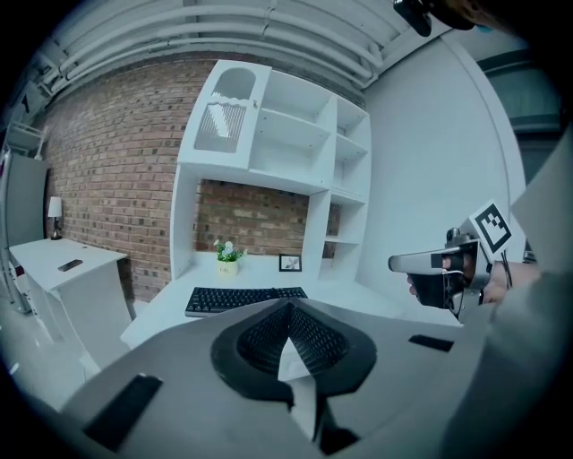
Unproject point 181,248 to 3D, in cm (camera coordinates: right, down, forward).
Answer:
(-48.7, 8.6, 53.4)

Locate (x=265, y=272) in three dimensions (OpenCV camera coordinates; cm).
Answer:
(-11.9, 24.2, 75.9)

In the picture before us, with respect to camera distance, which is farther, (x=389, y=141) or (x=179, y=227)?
(x=389, y=141)

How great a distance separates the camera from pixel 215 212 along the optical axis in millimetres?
756

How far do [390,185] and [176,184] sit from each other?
1416mm

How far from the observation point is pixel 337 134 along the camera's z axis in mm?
630

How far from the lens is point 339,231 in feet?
2.992

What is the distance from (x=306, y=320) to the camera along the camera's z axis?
8.0cm

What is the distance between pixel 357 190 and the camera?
0.792 m

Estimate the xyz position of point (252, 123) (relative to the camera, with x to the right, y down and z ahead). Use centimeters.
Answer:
(-14.0, -45.6, 47.8)

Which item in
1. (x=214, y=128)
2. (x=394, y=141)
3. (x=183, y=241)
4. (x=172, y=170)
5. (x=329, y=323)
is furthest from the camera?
(x=394, y=141)

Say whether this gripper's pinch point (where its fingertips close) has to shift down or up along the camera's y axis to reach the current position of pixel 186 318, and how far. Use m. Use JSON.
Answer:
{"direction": "down", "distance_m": 0.205}

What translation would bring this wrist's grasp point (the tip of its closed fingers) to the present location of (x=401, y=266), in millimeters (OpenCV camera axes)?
(150, -4, 39)

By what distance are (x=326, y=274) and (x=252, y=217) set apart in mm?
590

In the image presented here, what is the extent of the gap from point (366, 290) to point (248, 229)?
0.779 m

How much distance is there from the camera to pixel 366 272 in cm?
104.8

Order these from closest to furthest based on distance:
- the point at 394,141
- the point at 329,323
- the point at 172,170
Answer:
the point at 329,323
the point at 172,170
the point at 394,141

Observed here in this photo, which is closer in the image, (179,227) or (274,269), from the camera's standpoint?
(179,227)

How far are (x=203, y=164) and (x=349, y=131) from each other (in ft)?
3.397

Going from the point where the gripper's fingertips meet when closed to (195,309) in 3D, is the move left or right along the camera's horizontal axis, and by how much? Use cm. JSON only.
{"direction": "left", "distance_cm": 27.4}

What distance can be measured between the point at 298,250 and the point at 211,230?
58.9 centimetres

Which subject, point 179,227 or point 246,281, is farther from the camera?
point 246,281

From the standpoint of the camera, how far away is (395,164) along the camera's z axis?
901 mm

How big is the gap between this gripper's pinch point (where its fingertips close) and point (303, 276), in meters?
0.691

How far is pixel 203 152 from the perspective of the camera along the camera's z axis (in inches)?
17.14

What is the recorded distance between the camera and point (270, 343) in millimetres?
77

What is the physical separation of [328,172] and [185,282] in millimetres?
850
